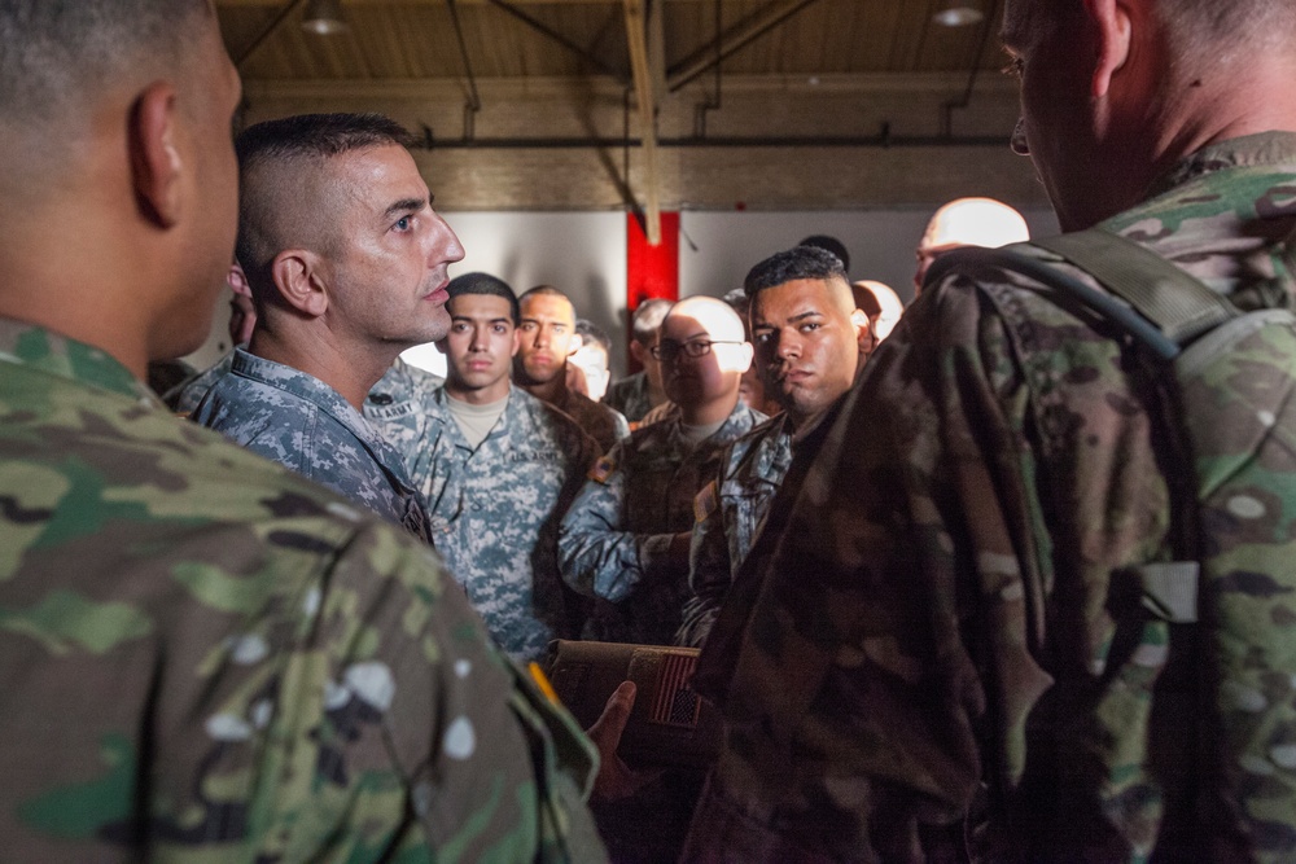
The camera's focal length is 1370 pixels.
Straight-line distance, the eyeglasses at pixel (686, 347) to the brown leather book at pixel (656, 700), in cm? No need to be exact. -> 100 centimetres.
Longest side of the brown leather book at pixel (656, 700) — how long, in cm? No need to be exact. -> 25 centimetres.
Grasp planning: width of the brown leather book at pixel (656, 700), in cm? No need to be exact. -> 15 centimetres.
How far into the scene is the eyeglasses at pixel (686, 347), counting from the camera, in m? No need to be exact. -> 2.56 metres.
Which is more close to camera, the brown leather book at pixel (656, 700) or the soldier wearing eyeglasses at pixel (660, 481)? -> The brown leather book.
